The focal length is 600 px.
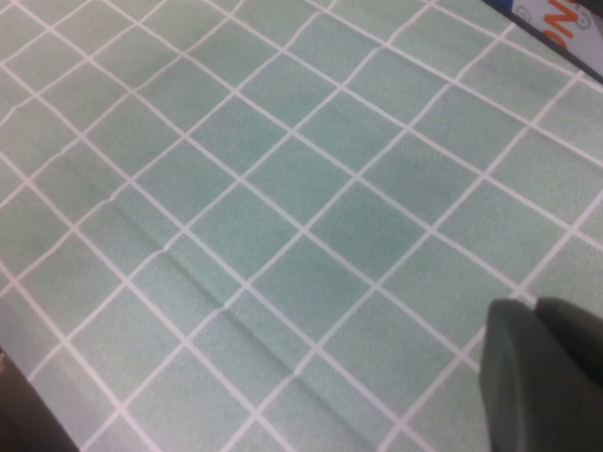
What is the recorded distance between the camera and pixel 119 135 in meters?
0.349

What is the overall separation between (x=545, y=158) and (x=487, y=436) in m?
0.138

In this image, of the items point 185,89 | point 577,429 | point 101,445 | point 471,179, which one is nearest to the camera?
point 577,429

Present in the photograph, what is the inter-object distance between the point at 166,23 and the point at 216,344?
222 millimetres

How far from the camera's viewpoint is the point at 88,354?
28.3 cm

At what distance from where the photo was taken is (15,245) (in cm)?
32.1

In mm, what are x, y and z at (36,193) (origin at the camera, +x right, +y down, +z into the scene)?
(-147, -18, 336)

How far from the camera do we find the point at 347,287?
0.920ft

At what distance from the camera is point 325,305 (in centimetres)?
27.8

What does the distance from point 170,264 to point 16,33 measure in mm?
221

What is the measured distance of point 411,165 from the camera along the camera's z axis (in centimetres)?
30.7

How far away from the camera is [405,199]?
298 mm

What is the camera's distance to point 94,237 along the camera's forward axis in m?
0.316

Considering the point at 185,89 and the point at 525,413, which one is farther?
the point at 185,89

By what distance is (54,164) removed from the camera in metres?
0.345

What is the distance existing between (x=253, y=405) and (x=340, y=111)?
0.164 m

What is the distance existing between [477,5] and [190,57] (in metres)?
0.172

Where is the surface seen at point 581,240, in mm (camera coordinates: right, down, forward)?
(127, 7, 274)

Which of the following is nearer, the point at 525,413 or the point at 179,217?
the point at 525,413

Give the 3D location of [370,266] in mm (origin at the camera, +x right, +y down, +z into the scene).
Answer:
(33, 19, 284)

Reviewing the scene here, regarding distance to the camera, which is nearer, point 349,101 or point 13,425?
point 13,425

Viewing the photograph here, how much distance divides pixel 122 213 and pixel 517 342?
264 millimetres

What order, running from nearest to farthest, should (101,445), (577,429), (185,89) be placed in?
(577,429)
(101,445)
(185,89)
